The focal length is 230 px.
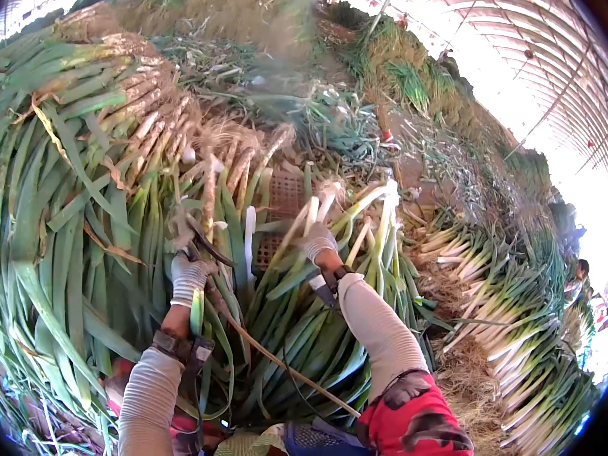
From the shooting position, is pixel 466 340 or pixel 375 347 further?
pixel 466 340

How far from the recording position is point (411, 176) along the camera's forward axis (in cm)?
159.8

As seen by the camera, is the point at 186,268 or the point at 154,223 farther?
the point at 154,223

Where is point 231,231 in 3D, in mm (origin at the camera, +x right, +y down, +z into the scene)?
(-175, 8, 549)

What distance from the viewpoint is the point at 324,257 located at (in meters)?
0.463

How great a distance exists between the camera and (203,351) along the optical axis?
0.301 m

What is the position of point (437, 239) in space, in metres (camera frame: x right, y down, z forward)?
(0.737, 0.069, 1.142)

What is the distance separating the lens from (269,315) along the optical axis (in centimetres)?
52.4

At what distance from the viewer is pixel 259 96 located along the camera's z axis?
1.282m

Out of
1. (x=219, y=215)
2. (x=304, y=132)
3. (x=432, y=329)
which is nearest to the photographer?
(x=219, y=215)

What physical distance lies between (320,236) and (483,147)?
11.272 ft

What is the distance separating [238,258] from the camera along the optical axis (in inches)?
21.54

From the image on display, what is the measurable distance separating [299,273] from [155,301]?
0.324 metres

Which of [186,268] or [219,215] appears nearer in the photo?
[186,268]

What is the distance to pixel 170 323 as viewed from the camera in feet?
0.924

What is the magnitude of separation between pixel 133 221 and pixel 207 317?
23.4 centimetres

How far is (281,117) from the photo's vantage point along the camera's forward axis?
49.13 inches

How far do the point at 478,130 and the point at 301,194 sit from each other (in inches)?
139.09

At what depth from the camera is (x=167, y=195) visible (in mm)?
461

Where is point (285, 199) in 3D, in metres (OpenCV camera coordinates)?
(-0.059, -0.089, 0.731)

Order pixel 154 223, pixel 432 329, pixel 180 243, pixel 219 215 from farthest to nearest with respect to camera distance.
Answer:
pixel 432 329, pixel 219 215, pixel 154 223, pixel 180 243

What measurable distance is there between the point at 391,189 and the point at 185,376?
848 mm

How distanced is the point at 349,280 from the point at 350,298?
33 millimetres
